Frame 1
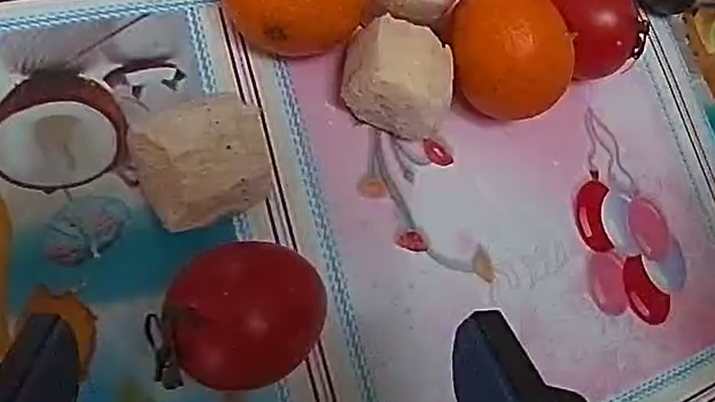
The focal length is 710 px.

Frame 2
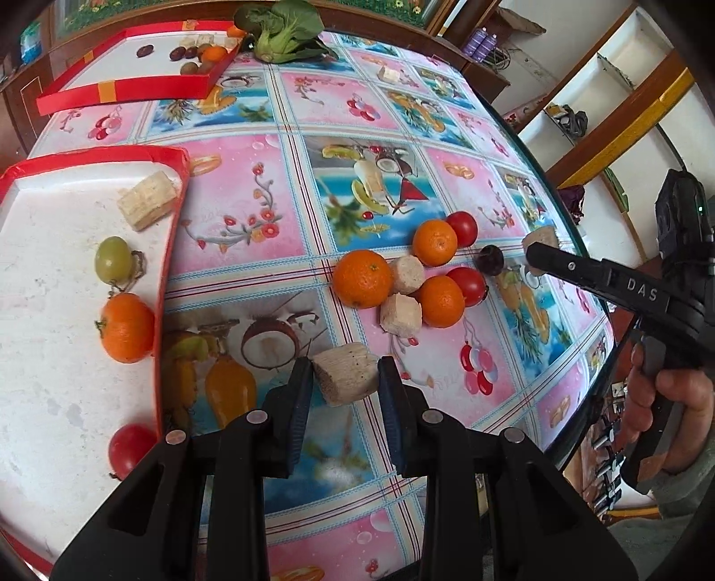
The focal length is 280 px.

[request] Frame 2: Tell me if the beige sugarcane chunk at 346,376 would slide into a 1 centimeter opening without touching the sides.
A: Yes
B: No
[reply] B
